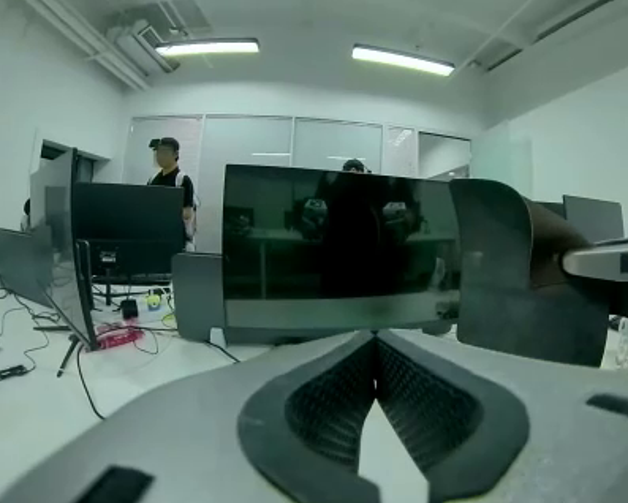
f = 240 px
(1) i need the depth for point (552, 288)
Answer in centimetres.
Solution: 16.6
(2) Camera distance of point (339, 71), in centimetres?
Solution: 269.3
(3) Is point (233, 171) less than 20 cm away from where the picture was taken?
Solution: No.
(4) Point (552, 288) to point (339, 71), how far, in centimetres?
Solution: 353.8
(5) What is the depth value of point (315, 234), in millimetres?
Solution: 505
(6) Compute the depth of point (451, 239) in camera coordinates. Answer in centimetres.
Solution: 51.3
